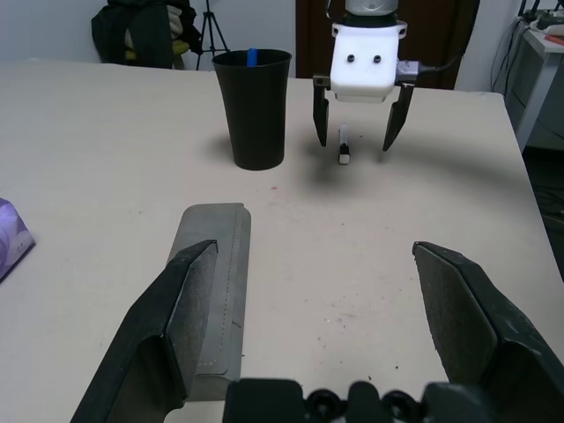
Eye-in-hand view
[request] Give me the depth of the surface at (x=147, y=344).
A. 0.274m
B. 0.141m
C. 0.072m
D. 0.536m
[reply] C
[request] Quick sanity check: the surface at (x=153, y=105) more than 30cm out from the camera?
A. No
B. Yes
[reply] B
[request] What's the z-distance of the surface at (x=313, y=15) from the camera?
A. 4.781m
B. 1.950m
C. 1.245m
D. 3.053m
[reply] B
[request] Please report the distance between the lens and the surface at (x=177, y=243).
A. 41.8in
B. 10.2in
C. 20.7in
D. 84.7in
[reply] B
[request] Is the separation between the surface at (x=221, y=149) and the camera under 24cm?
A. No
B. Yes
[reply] A
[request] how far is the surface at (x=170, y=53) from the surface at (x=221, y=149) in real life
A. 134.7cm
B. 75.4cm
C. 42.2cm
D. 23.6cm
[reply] A
